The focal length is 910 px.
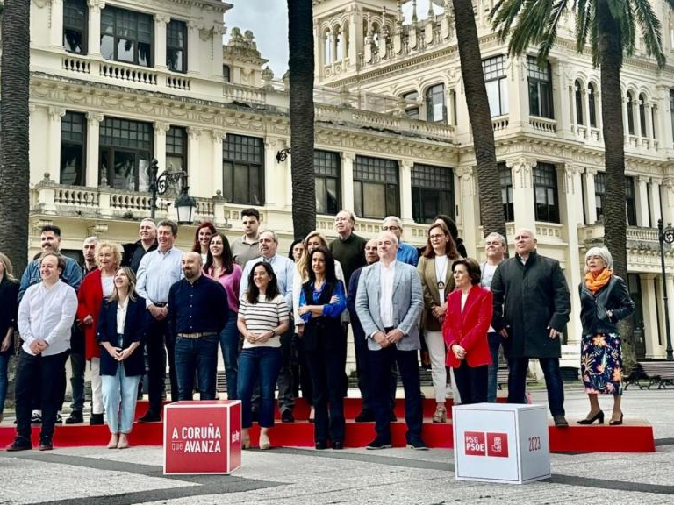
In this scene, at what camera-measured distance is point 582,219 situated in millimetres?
41473

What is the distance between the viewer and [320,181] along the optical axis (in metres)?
36.1

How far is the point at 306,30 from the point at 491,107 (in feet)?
74.6

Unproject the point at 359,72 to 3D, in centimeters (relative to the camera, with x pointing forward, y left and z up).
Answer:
(4554, -111, 902)

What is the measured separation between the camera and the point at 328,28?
47.2m

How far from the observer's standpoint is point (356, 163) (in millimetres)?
37332

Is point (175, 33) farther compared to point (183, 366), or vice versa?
point (175, 33)

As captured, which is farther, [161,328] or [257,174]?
[257,174]

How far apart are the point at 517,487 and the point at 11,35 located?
52.1 ft

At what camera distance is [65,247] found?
1107 inches

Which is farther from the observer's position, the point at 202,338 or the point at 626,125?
the point at 626,125

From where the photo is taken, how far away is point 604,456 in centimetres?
926

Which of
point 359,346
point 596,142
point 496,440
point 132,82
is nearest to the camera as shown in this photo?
point 496,440

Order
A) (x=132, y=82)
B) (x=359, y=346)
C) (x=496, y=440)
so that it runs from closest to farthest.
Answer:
1. (x=496, y=440)
2. (x=359, y=346)
3. (x=132, y=82)

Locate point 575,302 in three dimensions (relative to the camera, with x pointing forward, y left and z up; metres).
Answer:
(38.81, -10.06, -2.10)

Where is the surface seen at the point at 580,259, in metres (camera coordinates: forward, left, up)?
(41.06, -10.88, -0.33)

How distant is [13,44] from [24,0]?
1004 millimetres

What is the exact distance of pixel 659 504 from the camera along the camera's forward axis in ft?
20.9

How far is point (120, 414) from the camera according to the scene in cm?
1088

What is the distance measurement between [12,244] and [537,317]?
1241 centimetres

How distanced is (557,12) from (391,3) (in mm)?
20663

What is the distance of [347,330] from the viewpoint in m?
10.9

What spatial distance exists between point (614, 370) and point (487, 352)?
1.63 meters
